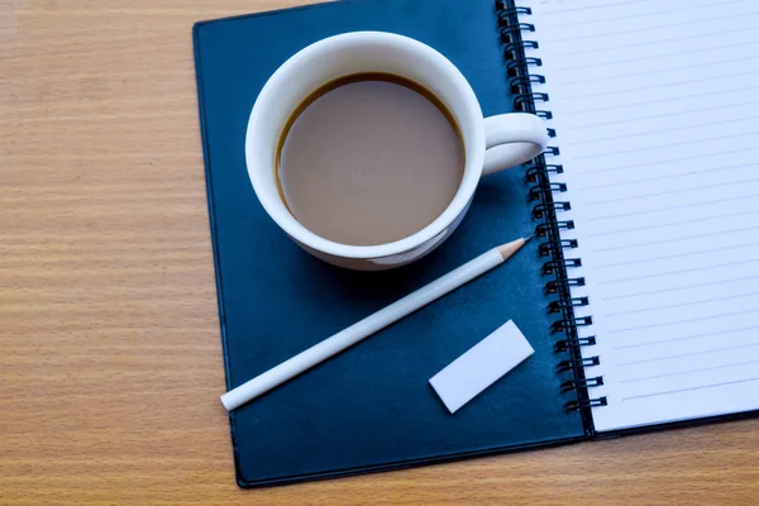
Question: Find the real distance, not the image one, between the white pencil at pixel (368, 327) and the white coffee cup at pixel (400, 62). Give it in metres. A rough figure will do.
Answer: About 0.12 metres

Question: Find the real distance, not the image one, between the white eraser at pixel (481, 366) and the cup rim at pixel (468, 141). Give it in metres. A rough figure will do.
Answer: About 0.11 metres

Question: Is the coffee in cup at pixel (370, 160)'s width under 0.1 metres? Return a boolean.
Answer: True

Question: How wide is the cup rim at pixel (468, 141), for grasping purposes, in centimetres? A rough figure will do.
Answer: About 10 centimetres

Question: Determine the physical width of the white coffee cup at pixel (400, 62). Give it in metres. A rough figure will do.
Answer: About 0.12 metres

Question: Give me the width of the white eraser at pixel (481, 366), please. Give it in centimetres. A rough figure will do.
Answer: About 2 centimetres

